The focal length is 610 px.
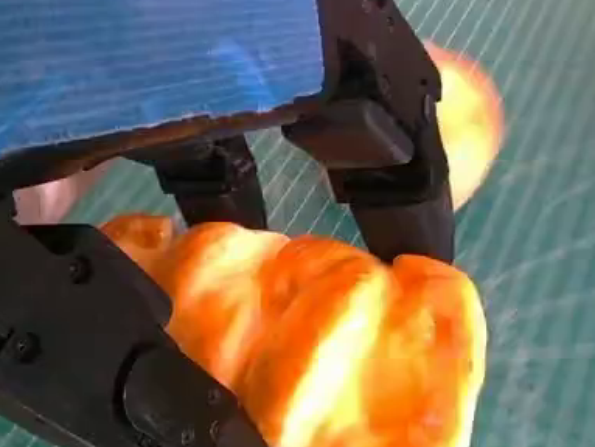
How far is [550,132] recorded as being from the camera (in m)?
0.28

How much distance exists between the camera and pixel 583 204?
256mm

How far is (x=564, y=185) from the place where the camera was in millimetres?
263

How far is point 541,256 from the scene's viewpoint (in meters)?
0.24

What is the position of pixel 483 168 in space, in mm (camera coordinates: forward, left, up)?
(245, -76, 22)

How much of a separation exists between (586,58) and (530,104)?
46mm

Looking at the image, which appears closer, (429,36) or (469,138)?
(469,138)

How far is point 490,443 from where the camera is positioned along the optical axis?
205 millimetres

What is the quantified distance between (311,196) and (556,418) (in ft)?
0.44

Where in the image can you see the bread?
(350,381)

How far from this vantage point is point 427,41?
32.8 cm

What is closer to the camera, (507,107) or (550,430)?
(550,430)

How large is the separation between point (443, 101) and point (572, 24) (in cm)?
13.8

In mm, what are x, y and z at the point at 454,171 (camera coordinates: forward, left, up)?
(235, -61, 20)

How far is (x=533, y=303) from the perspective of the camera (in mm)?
232

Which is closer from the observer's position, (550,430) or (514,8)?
(550,430)

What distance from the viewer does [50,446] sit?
221mm
